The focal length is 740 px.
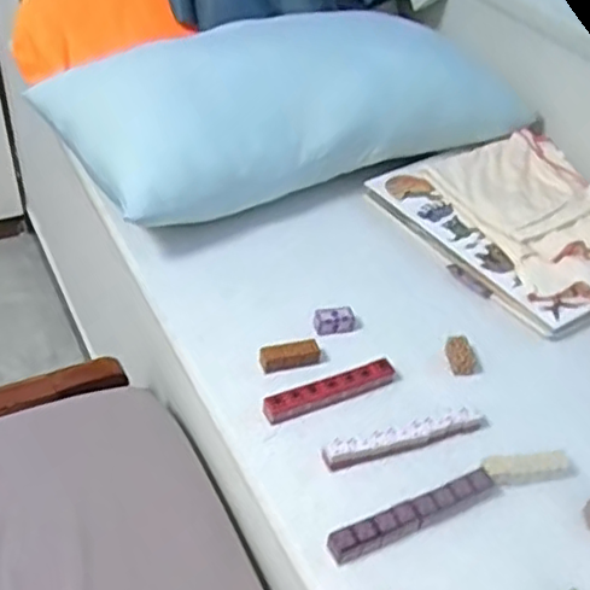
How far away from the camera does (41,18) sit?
1.305 metres

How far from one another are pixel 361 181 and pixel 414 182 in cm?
7.6

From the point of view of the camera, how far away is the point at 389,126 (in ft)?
3.493

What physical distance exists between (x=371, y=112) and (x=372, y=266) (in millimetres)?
244

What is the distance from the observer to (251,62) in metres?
1.056

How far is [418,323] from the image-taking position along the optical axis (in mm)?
863

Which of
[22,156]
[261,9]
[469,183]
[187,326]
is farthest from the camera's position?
[22,156]

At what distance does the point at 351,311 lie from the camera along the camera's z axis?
866mm

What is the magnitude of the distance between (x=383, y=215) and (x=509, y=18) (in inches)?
19.66

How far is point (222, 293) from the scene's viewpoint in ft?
2.922

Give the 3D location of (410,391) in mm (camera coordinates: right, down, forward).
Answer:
(124, 104, 800)

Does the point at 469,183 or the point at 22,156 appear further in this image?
the point at 22,156

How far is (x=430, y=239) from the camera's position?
1.005m

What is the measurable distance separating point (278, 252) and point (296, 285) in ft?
0.218

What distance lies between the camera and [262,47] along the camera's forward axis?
1.076 meters

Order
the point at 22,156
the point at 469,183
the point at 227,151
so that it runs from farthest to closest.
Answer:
the point at 22,156
the point at 469,183
the point at 227,151

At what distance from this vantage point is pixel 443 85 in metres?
1.100

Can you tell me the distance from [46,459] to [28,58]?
713mm

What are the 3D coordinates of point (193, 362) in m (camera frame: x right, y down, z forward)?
(-0.108, 0.072, 0.789)

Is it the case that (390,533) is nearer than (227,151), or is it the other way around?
(390,533)

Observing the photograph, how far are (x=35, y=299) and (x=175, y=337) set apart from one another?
1.390 meters

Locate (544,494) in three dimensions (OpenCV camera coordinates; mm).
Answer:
(234, 187, 700)

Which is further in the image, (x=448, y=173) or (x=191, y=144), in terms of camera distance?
(x=448, y=173)
